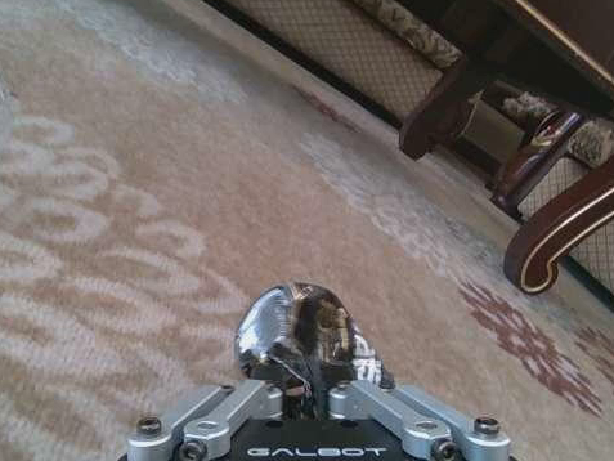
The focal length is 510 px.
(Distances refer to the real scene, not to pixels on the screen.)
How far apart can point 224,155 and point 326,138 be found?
44.6cm

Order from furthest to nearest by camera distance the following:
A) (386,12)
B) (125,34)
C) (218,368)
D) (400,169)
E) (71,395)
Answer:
(386,12) > (400,169) > (125,34) > (218,368) > (71,395)

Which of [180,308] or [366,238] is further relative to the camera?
[366,238]

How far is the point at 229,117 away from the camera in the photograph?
26.02 inches

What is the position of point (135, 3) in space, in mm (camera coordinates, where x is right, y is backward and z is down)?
(-317, -933, -419)

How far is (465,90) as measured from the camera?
4.599ft

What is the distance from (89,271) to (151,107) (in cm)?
30.4

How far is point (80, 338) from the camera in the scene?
0.21 metres

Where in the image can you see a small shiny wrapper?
(300, 321)

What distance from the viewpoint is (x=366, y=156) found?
3.449 feet

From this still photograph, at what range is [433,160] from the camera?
1.80 meters

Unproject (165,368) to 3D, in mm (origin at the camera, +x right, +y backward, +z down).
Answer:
(-66, -229, 65)

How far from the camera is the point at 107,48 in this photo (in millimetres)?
597

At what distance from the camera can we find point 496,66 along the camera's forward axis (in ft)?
4.19

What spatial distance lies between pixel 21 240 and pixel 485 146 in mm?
2863

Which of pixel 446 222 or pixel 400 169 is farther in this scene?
pixel 400 169

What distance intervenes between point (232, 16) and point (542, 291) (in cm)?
132.8

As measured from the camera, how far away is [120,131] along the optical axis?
421 millimetres
